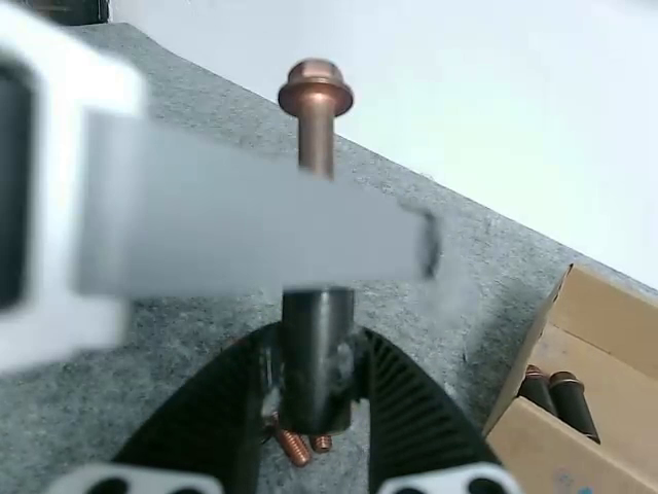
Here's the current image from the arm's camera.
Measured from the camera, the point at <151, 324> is 0.26 metres away.
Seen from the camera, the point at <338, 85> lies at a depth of 0.11 metres.
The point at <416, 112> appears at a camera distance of 0.47 metres.
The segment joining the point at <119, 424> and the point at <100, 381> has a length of 0.03 metres.
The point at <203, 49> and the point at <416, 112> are 0.30 metres apart.
